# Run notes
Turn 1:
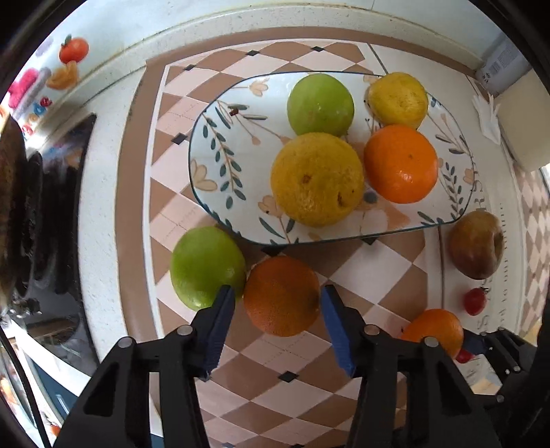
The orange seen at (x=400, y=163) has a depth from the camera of 120 millimeters.
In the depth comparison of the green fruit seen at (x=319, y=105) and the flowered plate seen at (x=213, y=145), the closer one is the green fruit.
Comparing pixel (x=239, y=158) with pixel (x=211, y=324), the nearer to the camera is pixel (x=211, y=324).
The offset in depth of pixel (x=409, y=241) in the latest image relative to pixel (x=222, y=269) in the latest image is 40 millimeters.
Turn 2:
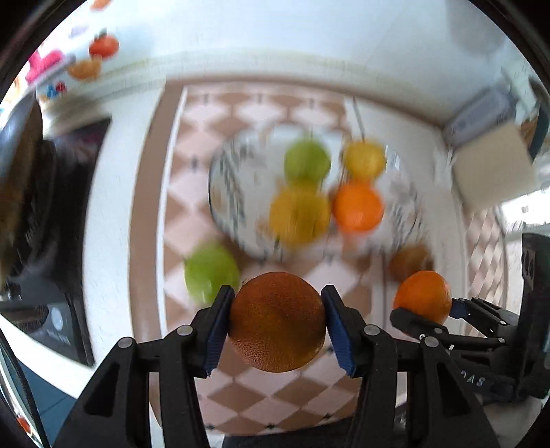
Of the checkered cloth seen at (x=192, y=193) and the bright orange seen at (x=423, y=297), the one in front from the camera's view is the bright orange.
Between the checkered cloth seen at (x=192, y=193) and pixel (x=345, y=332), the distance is 231 millimeters.
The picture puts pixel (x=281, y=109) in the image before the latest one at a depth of 172 millimeters.
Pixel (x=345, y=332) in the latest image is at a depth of 75 millimeters.
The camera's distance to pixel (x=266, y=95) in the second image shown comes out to 285 millimeters.
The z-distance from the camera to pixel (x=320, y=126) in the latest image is 290 millimeters.
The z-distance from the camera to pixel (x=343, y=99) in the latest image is 311 millimeters.
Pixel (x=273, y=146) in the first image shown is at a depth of 171 millimeters.
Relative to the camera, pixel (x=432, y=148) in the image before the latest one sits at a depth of 117 millimeters.
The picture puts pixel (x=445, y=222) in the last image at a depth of 307 millimeters.
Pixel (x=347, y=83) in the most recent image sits 302 millimeters from the camera.
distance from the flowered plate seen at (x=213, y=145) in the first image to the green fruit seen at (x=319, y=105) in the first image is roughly 93 millimeters
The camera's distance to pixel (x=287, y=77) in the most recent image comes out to 294 millimeters.
